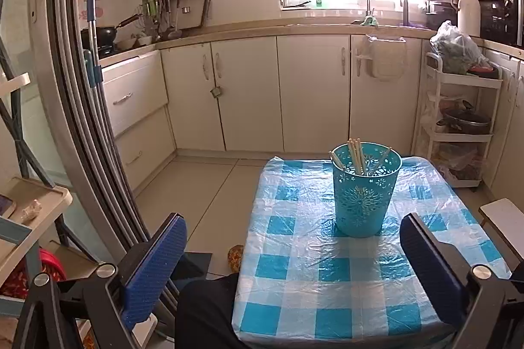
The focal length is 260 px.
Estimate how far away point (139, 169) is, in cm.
128.3
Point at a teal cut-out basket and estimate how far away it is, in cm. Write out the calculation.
Pixel: (361, 198)
Edge pixels: (333, 189), (393, 189)
Span in pixels = 393 - 333 = 60 px
Actual span: about 10.9 cm
Depth = focal length * actual span / span in pixels = 260 * 10.9 / 60 = 47.2 cm
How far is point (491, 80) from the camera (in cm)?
90.7
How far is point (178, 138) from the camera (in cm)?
161.3
